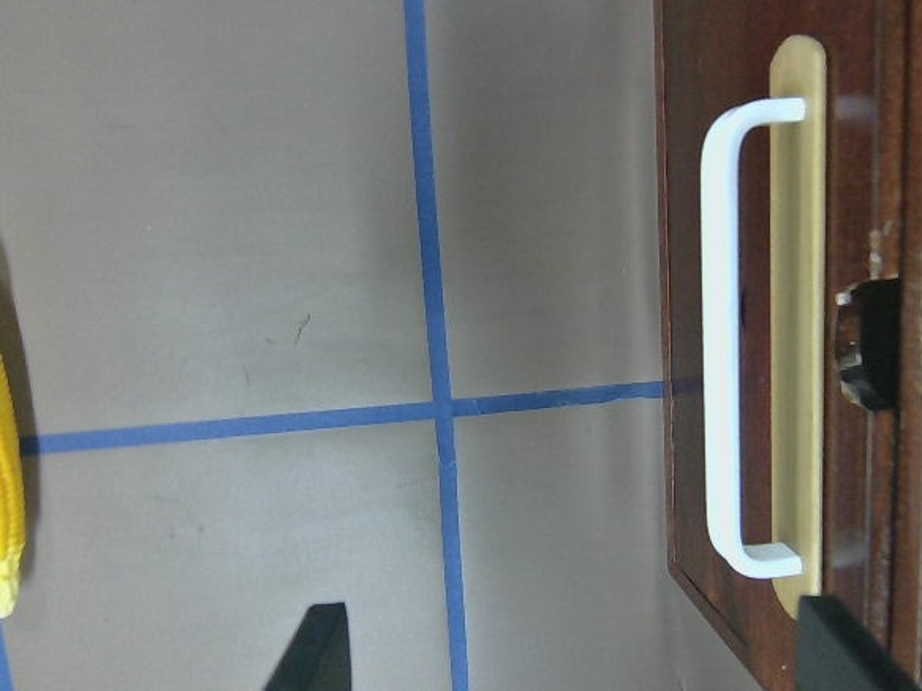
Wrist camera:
The lateral shift required before the jaws line up with the handle seen at (731, 342) is 6.5 centimetres right.
The forward distance from the fingertips along the tool axis to the handle seen at (731, 342) is 10.5 centimetres.
In the end effector frame, the vertical misalignment between the approach axis and the handle seen at (731, 342) is 5.0 centimetres up.
